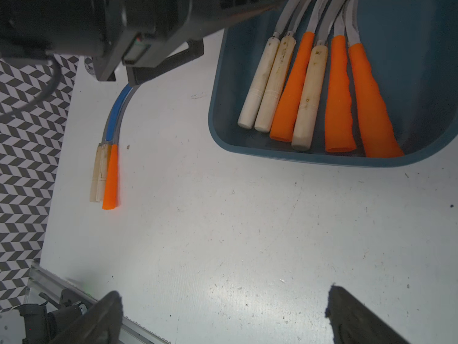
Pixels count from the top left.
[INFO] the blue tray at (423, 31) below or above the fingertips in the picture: Above.
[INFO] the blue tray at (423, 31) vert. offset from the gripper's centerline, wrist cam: 12.3 cm up.
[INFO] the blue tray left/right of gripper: Right.
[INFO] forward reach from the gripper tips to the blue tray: 20.8 cm.
